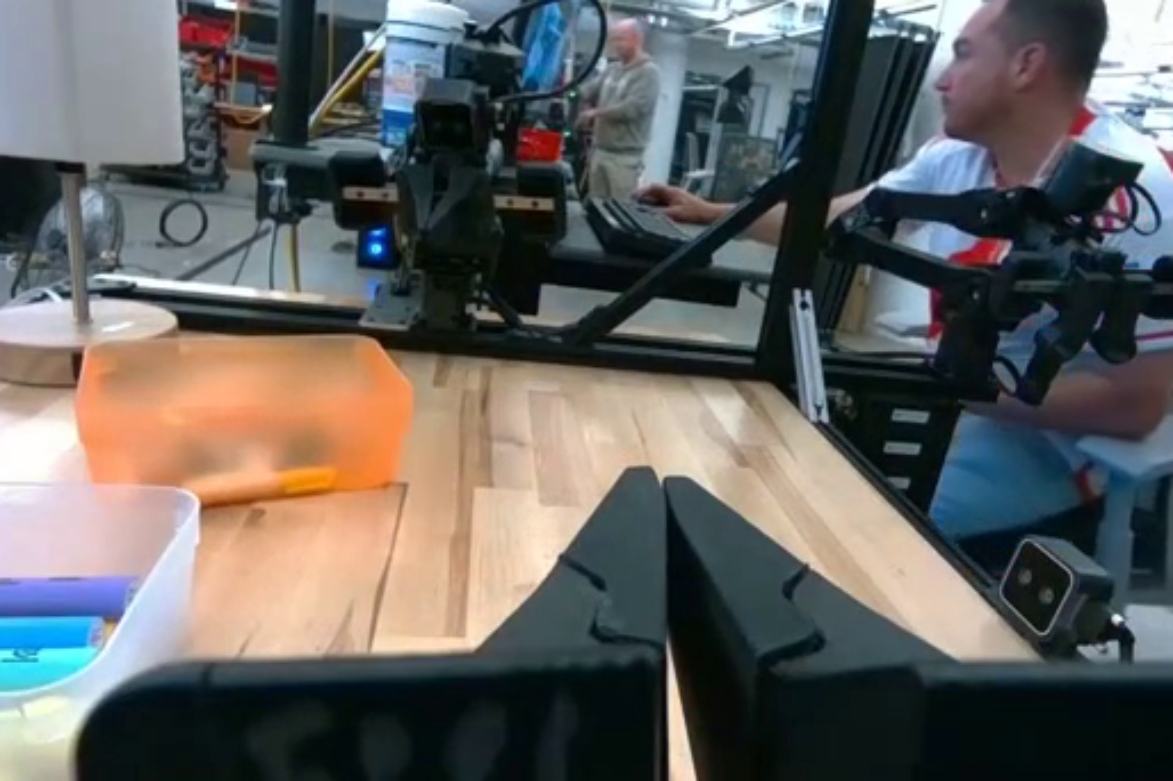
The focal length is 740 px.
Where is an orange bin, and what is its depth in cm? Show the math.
Pixel: (208, 407)
Opposite edges: (244, 339), (244, 478)
Size in pixels = 478 - 339 = 139 px
Real size ~ 8.4 cm
Depth = focal length * real size / size in pixels = 740 * 8.4 / 139 = 44.7 cm
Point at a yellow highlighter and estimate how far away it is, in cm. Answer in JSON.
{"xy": [233, 487], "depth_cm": 42.5}
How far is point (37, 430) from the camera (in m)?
0.48
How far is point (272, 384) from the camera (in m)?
0.43
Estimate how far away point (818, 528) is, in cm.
50.6
